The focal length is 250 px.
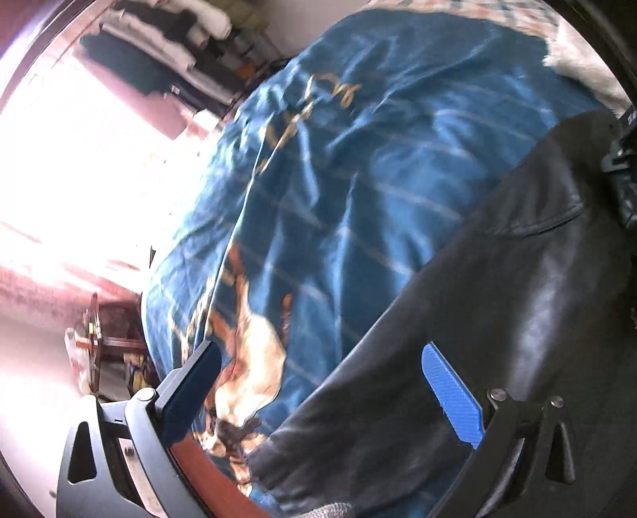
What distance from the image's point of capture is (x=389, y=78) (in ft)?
0.909

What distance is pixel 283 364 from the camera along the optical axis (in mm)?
223

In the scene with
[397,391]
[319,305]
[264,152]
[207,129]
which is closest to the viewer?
[397,391]

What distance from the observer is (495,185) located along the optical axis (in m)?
0.182

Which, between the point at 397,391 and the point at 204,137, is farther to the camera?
the point at 204,137

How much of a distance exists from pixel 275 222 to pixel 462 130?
24.4 cm

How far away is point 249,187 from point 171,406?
292 mm

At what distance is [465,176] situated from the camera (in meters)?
0.199

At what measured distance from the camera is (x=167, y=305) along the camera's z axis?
33.6cm

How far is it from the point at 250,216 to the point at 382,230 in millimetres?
168

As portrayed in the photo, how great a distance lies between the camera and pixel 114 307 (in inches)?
49.38

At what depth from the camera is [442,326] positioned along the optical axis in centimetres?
16.5

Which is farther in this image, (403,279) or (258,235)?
(258,235)

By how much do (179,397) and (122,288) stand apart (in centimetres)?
183.7

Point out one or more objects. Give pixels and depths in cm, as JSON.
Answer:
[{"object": "blue bedspread", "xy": [358, 191], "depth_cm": 24.6}]

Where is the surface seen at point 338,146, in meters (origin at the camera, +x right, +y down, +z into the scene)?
(0.019, -0.148, 0.275)

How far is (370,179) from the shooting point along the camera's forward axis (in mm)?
244

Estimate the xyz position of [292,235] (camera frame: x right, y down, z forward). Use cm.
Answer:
(-3.4, -3.5, 26.8)
